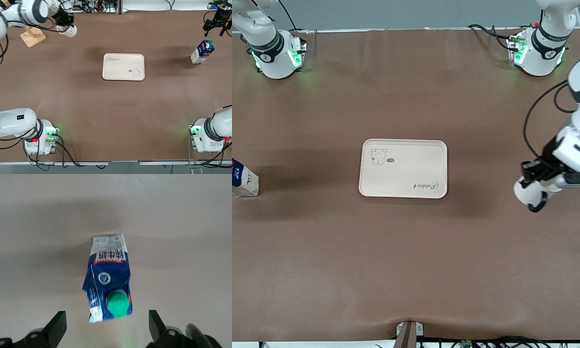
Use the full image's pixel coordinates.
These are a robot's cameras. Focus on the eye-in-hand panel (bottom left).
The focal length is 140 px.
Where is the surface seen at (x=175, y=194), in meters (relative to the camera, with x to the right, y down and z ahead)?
(0.133, -0.153, 0.315)

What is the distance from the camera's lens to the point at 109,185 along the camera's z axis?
302 millimetres

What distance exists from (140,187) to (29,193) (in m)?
0.243

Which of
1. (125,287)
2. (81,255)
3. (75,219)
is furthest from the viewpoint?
(81,255)

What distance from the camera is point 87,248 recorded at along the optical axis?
0.365 metres

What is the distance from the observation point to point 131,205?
32.3 cm

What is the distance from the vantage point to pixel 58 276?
0.399 metres

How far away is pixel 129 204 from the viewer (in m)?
0.322

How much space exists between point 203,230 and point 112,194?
0.245 m

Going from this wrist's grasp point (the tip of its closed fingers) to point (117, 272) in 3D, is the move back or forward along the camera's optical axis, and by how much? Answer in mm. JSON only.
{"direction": "forward", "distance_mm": 35}

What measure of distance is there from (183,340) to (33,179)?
1.219 feet

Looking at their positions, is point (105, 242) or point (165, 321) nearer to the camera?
point (105, 242)

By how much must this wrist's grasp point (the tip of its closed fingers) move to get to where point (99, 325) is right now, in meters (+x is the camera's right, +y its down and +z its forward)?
(-0.050, 0.169, 0.333)

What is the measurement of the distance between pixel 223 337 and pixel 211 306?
0.200 metres

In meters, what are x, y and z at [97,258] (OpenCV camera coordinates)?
(-0.030, -0.004, 0.225)

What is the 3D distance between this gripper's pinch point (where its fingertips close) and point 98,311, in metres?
0.033

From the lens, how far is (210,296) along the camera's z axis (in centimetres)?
45.8

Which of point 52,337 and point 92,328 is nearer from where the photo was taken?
point 52,337

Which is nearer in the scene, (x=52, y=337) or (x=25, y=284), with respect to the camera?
(x=52, y=337)

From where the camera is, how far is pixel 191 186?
0.309 m

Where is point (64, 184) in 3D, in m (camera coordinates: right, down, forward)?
(-0.112, -0.165, 0.298)

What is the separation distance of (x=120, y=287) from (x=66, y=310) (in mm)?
345

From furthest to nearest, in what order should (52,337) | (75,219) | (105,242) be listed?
(75,219), (105,242), (52,337)

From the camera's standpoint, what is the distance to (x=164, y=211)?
1.086ft

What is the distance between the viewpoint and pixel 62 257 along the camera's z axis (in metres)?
0.374

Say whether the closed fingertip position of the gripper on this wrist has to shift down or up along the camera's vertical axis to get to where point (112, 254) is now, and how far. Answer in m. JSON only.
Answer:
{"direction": "up", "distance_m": 0.071}

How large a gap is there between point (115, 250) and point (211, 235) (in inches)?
10.96
